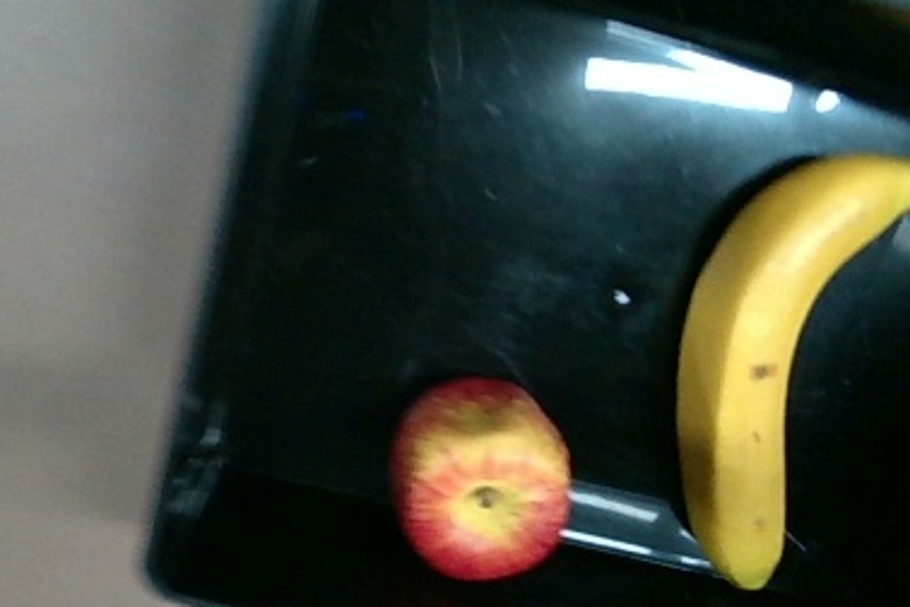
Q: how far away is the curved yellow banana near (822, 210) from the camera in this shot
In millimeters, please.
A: 346 mm.
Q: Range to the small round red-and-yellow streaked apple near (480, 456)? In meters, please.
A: 0.338 m.
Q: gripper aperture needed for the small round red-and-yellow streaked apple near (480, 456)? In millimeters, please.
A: 65 mm.
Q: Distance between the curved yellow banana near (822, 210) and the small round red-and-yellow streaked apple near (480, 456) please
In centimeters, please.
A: 15.8 cm.
